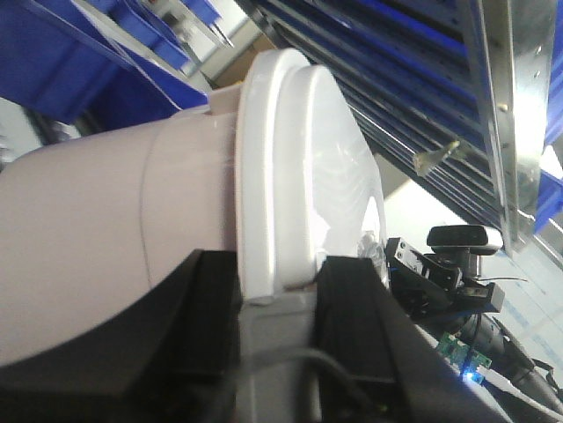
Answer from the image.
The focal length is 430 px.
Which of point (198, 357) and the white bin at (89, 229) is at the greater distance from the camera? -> The white bin at (89, 229), it's more distant.
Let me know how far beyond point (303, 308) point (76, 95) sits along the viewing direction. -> Point (76, 95) is farther by 67 centimetres.
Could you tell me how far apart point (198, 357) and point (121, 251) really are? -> About 8 centimetres.
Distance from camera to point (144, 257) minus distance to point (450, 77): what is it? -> Approximately -61 centimetres.
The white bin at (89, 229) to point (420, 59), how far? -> I'd say 75 centimetres.
